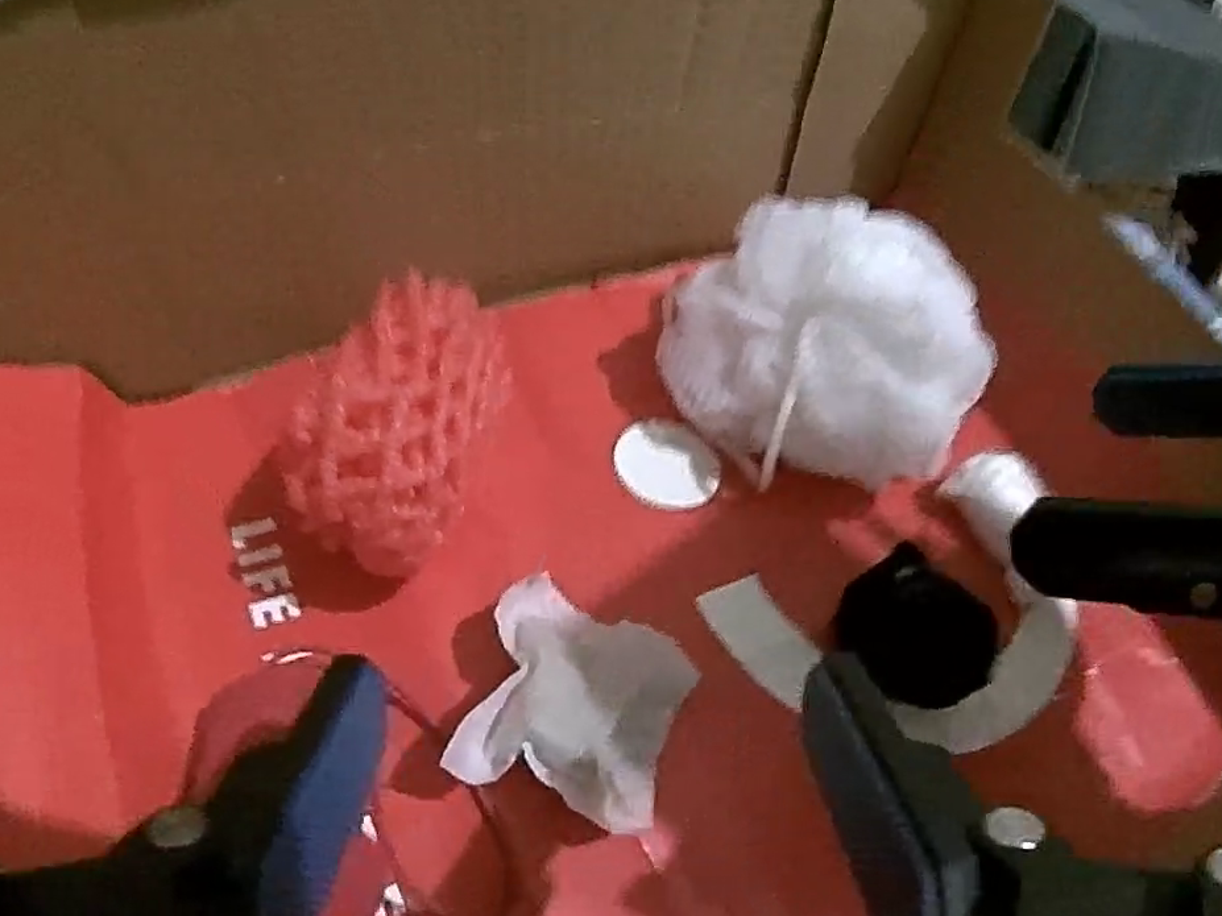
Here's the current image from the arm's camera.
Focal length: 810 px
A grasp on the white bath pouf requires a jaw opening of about 86 millimeters.
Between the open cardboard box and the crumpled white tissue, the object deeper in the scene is the open cardboard box.
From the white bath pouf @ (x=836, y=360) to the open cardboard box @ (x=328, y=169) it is 146 millimeters.
